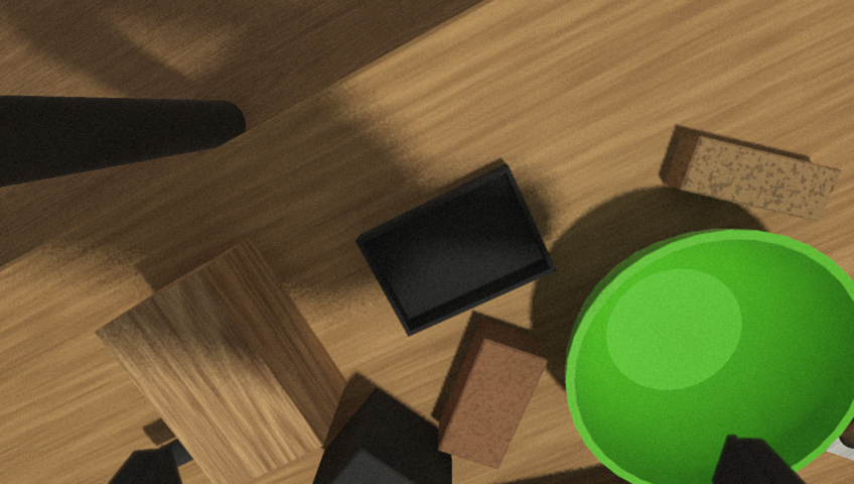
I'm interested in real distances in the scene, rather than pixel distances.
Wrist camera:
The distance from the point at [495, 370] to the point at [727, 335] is 10 cm.
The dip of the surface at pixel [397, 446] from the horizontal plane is 90 degrees.
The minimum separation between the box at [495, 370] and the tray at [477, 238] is 1 cm.
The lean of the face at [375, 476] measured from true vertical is 90 degrees.
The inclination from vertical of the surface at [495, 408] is 90 degrees.
